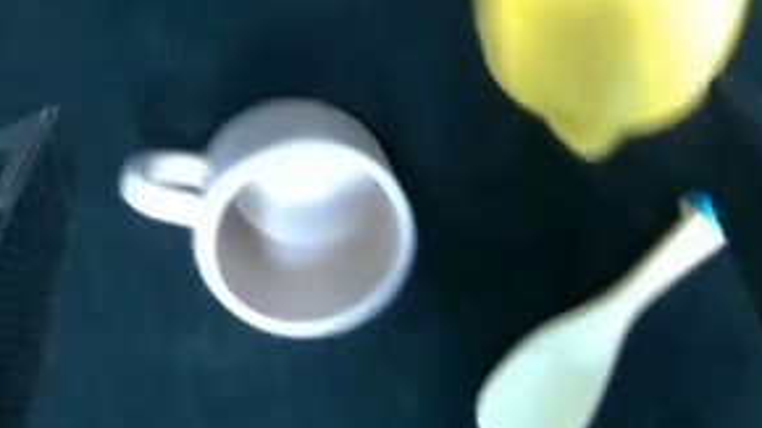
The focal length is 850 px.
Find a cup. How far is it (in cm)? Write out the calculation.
Pixel: (290, 203)
Endpoints: (217, 134), (380, 310)
Size in the image = √((380 − 217)² + (310 − 134)²) = 240 px
True size ≈ 6.4 cm
Distance = focal length × true size ÷ size in the image = 850 × 6.4 ÷ 240 = 22.7 cm
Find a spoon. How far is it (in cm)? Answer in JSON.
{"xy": [547, 382], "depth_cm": 28.1}
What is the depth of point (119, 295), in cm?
26.0
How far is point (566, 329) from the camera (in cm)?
27.8
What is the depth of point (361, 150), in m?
0.216
